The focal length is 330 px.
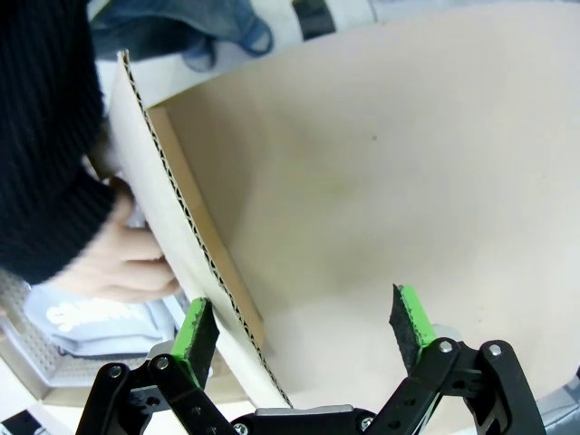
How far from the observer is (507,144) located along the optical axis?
260 millimetres

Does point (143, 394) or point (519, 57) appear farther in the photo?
point (519, 57)

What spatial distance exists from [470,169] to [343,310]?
19.5 centimetres

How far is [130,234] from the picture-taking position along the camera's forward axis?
0.597ft

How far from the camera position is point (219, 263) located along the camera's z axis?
31.3 cm

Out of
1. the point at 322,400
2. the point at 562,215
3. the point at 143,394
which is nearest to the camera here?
the point at 143,394

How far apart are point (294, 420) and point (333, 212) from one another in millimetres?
236

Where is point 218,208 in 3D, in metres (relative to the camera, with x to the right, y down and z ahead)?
(-0.068, -0.015, 0.308)

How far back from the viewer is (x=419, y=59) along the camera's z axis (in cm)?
24.1

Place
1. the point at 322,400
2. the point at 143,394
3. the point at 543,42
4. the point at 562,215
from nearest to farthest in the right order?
1. the point at 143,394
2. the point at 543,42
3. the point at 562,215
4. the point at 322,400

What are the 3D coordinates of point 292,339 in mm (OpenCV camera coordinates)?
(2, 132, 363)

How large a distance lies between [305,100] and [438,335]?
22.0cm

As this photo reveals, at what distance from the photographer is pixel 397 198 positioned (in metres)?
0.291

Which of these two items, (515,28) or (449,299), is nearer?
(515,28)

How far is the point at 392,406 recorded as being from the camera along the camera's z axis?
0.245 ft

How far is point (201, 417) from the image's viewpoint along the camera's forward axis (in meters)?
0.076

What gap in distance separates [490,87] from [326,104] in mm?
155

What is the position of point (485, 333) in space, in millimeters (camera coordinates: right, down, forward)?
(243, 135, 345)

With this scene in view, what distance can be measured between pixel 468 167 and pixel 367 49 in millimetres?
141

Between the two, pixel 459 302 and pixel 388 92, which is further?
pixel 459 302

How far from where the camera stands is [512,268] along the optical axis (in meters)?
0.309

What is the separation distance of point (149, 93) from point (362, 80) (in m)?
0.193

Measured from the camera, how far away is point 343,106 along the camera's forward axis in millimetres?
264
